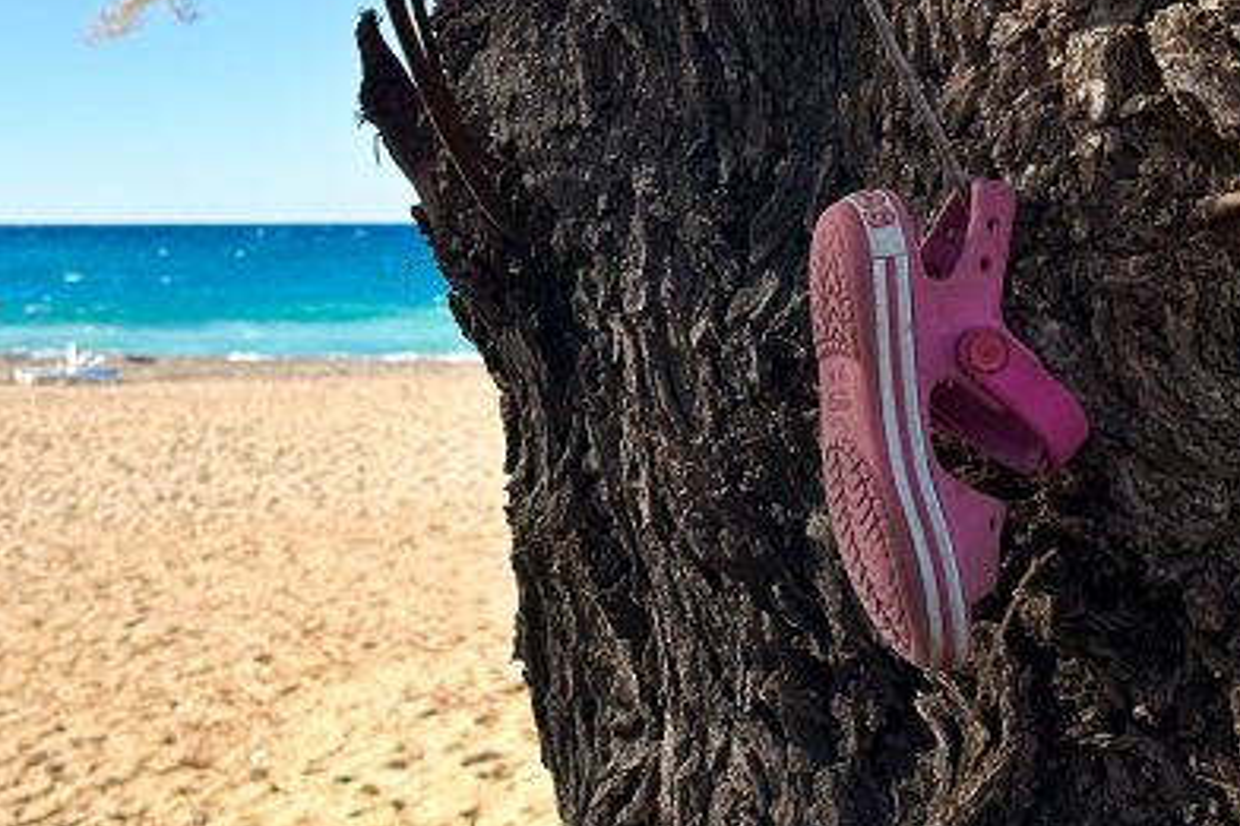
the pink child's shoe at column 912, row 384 major axis length:
165 millimetres.
the pink child's shoe at column 912, row 384 z-depth:
653 millimetres.
